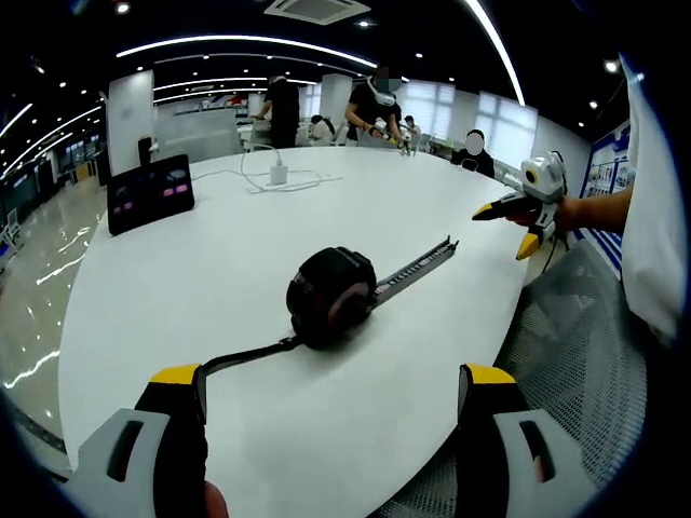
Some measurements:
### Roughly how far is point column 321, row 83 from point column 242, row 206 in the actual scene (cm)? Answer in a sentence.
The distance from point column 321, row 83 to point column 242, row 206 is 683.0 cm.

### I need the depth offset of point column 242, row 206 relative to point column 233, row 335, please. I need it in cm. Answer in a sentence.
The range offset of point column 242, row 206 beyond point column 233, row 335 is 25.2 cm.

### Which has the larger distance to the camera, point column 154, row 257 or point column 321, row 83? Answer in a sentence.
For point column 154, row 257 versus point column 321, row 83, the deeper object is point column 321, row 83.

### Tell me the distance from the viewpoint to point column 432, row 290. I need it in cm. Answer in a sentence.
In this image, the depth of point column 432, row 290 is roughly 30.2 cm.

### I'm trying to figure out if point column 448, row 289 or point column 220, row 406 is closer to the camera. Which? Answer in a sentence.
Between point column 220, row 406 and point column 448, row 289, the nearer to the camera turns out to be point column 220, row 406.

